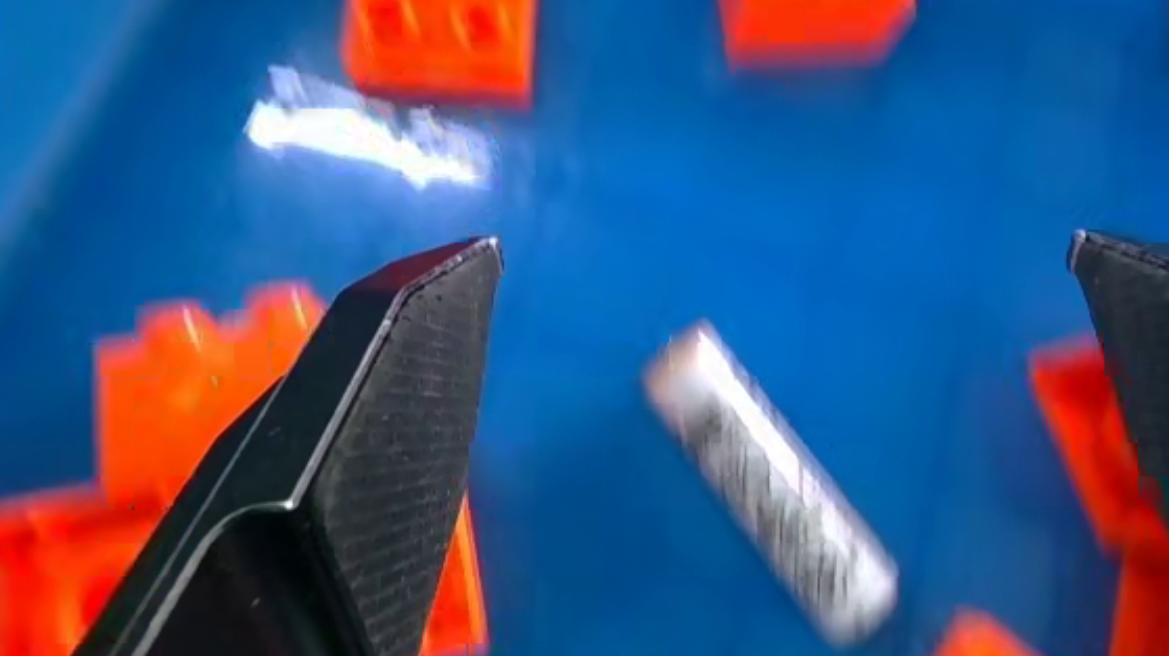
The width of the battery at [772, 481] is 1.7 cm.
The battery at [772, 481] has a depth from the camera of 14.0 cm.
